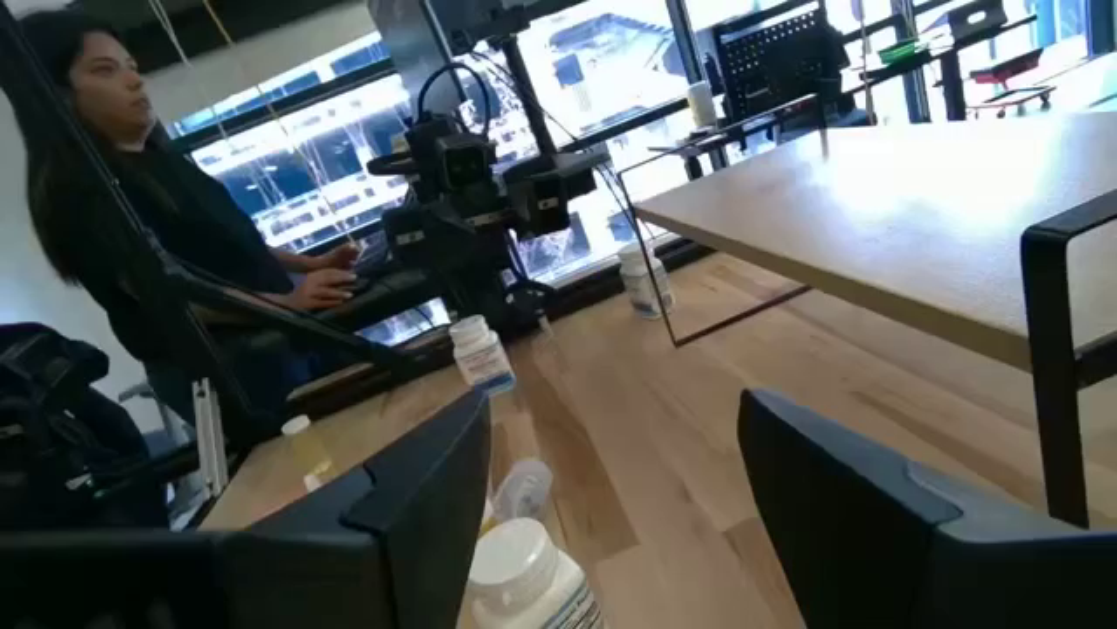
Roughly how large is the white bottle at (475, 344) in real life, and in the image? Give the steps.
Physical size ≈ 8.5 cm
Edges: (464, 318), (495, 391)
Size in the image = √((495 − 464)² + (391 − 318)²) = 79 px
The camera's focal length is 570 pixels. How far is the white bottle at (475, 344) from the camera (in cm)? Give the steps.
Distance from the camera = focal length × physical size / size in the image = 570 × 8.5 / 79 = 61.3 cm
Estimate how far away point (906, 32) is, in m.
2.28
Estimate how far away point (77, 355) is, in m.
0.79
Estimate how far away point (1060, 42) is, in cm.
244.2
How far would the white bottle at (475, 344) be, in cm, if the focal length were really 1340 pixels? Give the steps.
Distance from the camera = focal length × physical size / size in the image = 1340 × 8.5 / 79 = 144.2 cm
